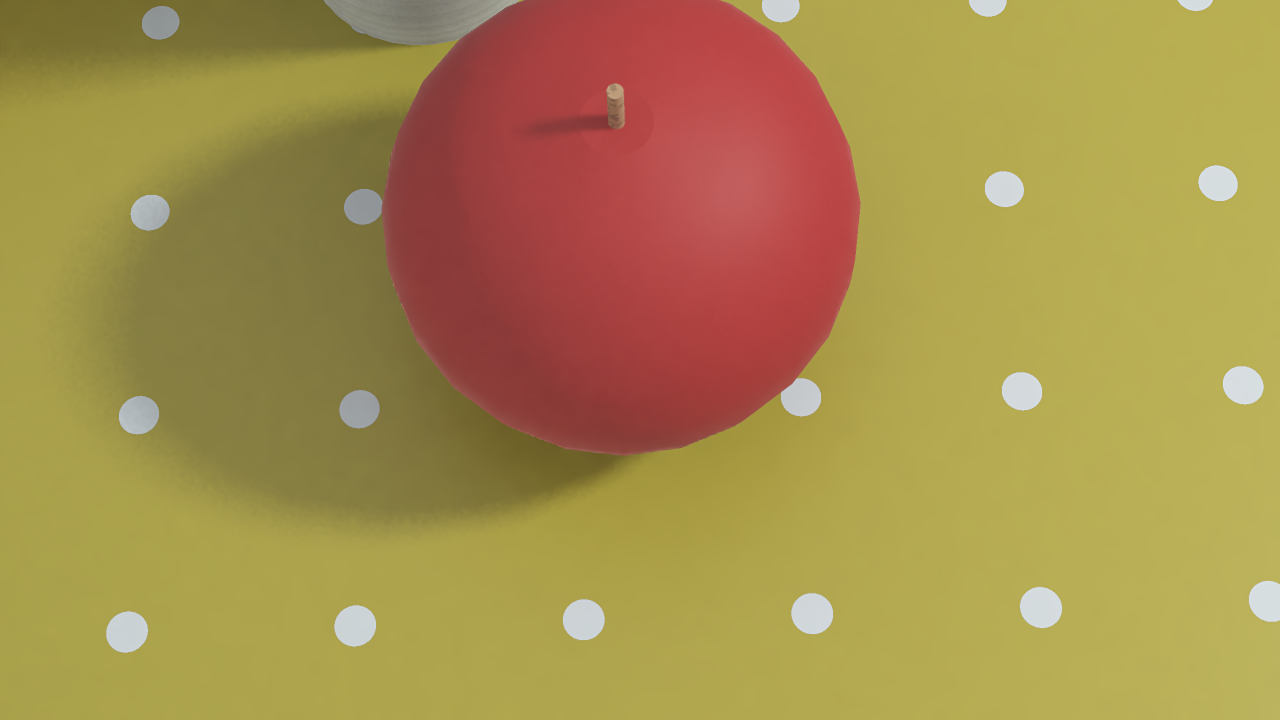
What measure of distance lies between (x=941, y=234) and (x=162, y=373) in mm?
144

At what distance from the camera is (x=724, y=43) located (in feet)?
1.128

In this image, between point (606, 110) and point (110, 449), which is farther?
point (110, 449)

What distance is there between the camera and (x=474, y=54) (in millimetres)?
348

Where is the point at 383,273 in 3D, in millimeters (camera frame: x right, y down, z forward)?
(-47, -16, 404)

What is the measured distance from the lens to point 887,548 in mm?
385

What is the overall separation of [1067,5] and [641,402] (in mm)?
135

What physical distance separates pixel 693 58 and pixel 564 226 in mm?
34

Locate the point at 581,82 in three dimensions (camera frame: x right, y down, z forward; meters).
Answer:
(-0.009, -0.042, 0.336)

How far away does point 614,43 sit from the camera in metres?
0.340

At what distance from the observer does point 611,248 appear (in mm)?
330

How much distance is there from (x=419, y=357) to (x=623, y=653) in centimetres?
6.6

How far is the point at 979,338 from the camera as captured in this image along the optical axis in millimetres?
398

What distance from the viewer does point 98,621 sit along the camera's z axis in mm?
382

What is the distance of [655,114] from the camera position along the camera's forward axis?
33.4 cm

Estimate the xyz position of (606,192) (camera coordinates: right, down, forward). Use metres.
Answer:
(-0.005, -0.025, 0.331)

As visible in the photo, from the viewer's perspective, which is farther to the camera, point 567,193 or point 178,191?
point 178,191

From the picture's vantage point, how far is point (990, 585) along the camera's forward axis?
0.383 m

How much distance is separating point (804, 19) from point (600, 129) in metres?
0.100

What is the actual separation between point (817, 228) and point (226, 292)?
0.119 m

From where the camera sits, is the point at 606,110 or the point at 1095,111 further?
the point at 1095,111
